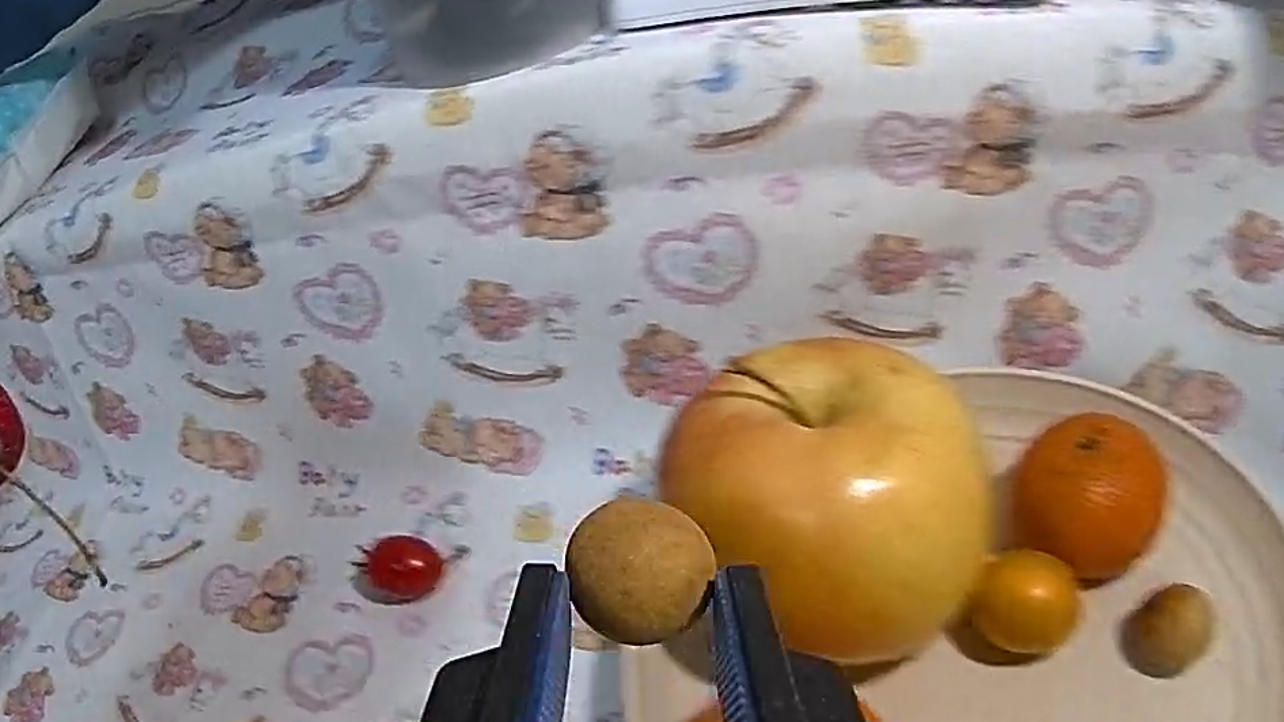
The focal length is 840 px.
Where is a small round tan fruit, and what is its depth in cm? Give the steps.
Pixel: (642, 573)
Endpoints: (613, 643), (660, 502)
Apparent size = √((660 - 613)² + (643 - 502)²) = 149 px
True size ≈ 2.2 cm
Depth = focal length × true size / apparent size = 840 × 2.2 / 149 = 12.4 cm
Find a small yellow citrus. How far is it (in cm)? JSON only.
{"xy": [1025, 603], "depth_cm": 19.5}
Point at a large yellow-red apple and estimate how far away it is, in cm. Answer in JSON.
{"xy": [832, 498], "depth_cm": 18.2}
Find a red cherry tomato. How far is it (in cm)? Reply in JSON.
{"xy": [404, 566], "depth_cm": 27.1}
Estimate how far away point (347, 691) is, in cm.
25.2
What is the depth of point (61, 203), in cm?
29.1
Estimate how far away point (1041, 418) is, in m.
0.254
